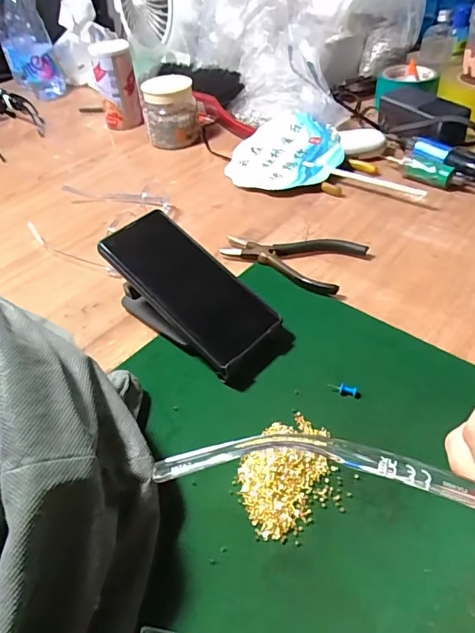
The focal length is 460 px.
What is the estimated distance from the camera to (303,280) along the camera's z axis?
1.458 ft

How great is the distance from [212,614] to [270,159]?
53.1cm

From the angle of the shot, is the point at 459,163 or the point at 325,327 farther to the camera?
the point at 459,163

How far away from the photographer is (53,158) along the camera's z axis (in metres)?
0.720

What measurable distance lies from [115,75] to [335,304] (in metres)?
0.542

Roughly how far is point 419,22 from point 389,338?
2.109ft

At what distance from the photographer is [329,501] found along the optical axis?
30.0 centimetres

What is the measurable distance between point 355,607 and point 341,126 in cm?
57.0

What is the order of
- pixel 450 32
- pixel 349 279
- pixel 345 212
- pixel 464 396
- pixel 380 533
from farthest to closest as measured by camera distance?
1. pixel 450 32
2. pixel 345 212
3. pixel 349 279
4. pixel 464 396
5. pixel 380 533

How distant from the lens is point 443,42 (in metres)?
0.739

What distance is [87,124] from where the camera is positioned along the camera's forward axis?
0.823 metres

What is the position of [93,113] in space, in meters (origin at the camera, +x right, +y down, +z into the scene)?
(-0.266, -0.374, 0.842)

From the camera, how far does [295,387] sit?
368mm

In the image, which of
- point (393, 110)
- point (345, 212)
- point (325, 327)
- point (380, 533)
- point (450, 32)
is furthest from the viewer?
point (450, 32)

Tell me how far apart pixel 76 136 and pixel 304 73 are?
0.392 meters

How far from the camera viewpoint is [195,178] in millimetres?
627

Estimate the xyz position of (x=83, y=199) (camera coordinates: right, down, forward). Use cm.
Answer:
(-20.6, -15.6, 60.7)

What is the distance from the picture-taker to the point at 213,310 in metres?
0.383

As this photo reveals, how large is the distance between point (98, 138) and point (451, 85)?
549 millimetres

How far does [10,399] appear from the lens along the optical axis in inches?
8.92

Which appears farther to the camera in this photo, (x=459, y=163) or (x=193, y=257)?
(x=459, y=163)

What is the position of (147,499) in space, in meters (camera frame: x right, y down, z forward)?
(-0.055, 0.112, 0.278)
